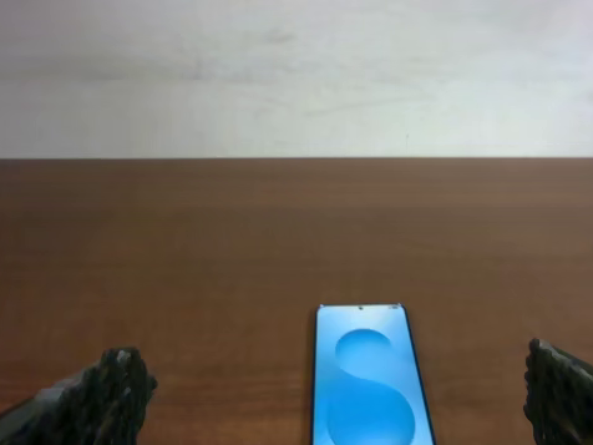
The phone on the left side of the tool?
no
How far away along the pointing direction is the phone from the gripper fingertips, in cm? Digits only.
11.9
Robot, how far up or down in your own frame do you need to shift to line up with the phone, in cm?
14.8 down
